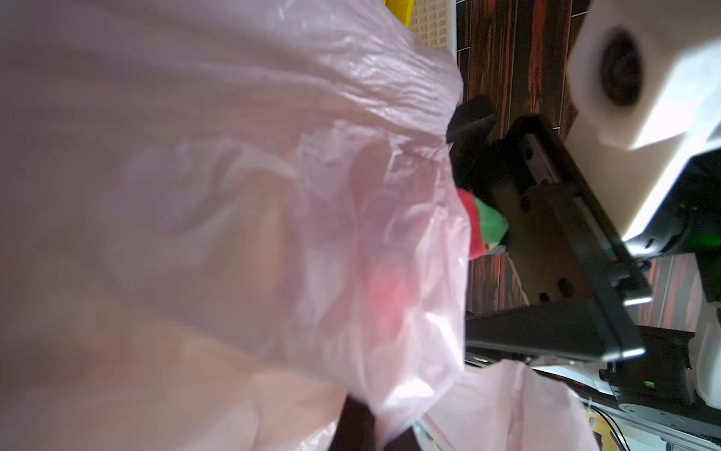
Estimate the distance from the camera to point [567, 29]. Tell me briefly. -> Close to 577mm.
Give me the depth of point [565, 342]. Tell me briefly. -> Somewhere near 91mm.
Give me the range from the camera to point [537, 69]. Tell me briefly. -> 617mm from the camera.
depth of point [623, 293]
Tell me briefly. -> 97mm or so.
Identify whichever of point [530, 48] and point [662, 116] lies farther from the camera. Answer in a sentence. -> My answer is point [530, 48].
Compute the depth of point [545, 334] in camera coordinates. Tell me briefly. -> Maybe 93mm.
Find the real distance, not the image one, between point [545, 334] and point [567, 29]. Tell me briefly. -> Roughly 771mm.
